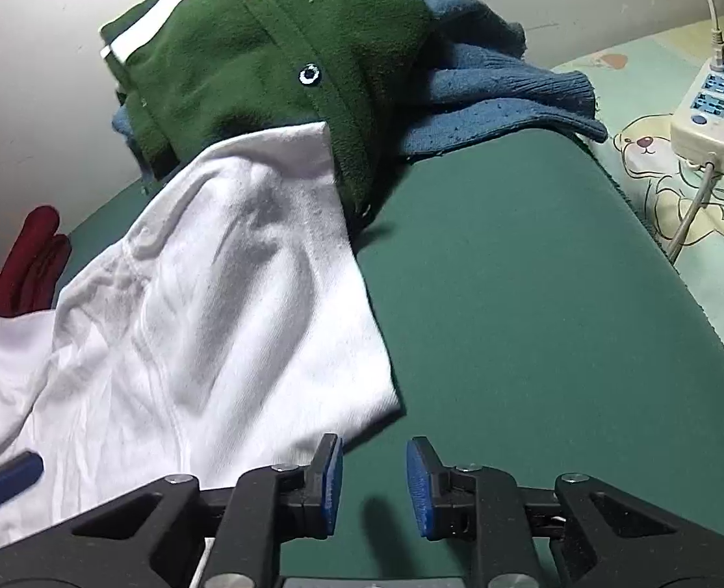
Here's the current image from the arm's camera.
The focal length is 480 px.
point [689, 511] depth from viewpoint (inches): 4.8
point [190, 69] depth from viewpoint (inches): 11.3
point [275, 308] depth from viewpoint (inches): 9.6
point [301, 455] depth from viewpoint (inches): 7.9
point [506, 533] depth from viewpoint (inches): 2.7
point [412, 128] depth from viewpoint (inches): 11.8
